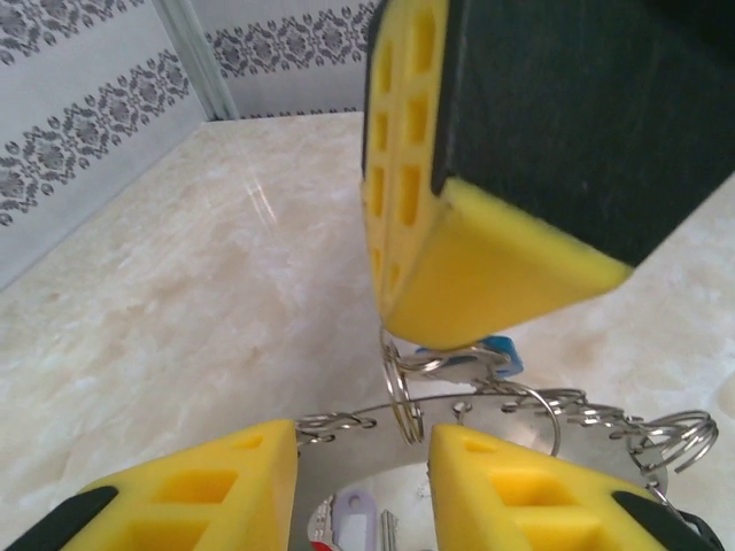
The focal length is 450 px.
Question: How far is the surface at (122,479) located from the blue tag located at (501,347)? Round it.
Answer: 8 centimetres

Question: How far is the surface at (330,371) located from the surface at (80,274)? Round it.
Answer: 32 centimetres

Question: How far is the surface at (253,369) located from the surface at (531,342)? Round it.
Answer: 18 centimetres

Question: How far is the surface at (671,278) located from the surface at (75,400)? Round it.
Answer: 42 centimetres

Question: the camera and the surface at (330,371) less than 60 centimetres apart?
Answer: yes

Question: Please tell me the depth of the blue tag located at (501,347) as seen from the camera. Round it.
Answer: 10 centimetres

